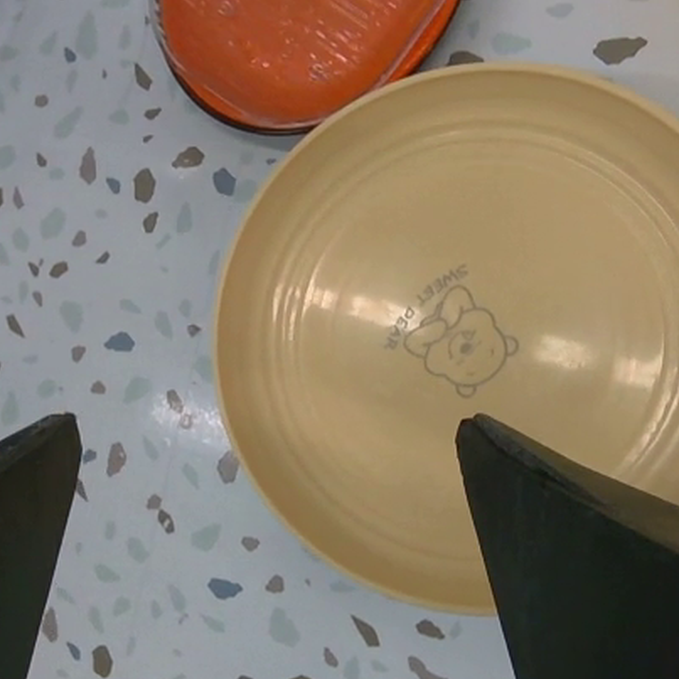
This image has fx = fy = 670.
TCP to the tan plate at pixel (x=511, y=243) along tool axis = 0.113 m
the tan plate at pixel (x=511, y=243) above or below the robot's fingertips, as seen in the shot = above
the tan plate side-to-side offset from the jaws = 0.094 m to the right
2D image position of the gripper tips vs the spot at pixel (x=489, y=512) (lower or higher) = higher
